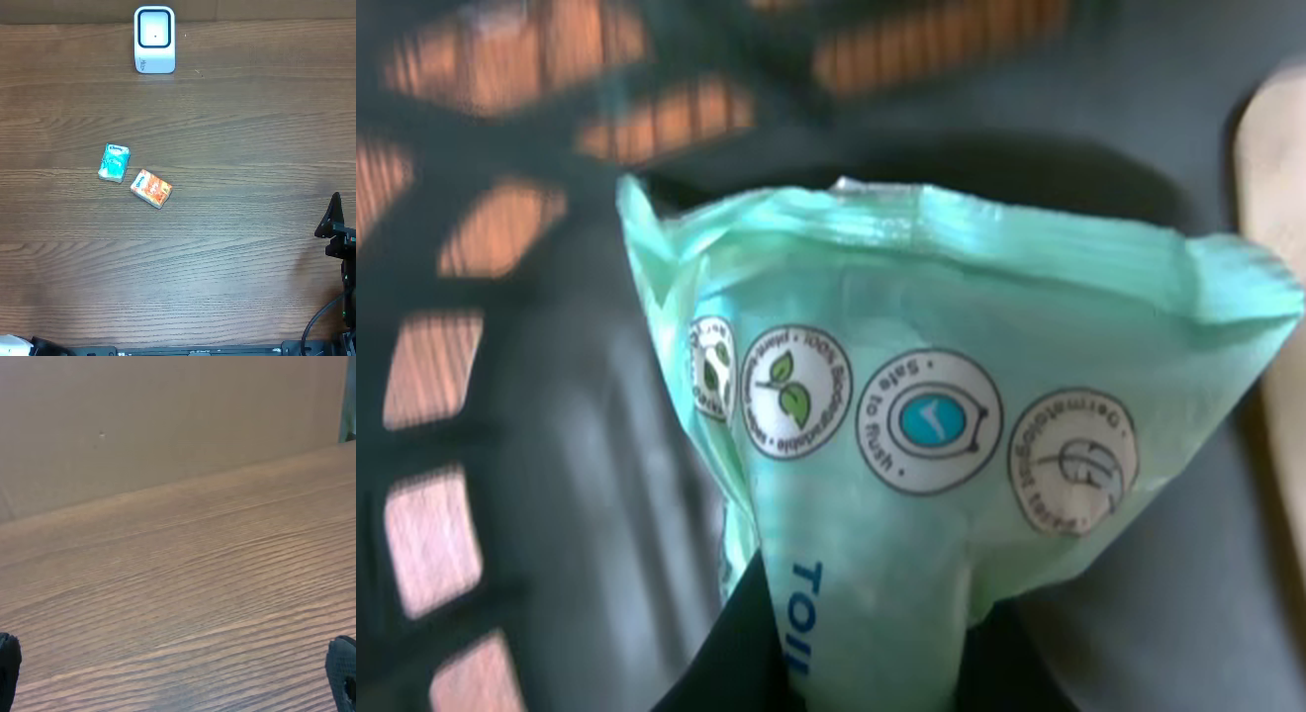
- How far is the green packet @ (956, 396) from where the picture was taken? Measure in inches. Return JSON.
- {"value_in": 2.5}
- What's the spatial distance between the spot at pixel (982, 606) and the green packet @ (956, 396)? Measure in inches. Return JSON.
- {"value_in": 0.9}
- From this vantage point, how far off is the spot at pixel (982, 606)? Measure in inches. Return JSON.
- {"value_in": 2.6}
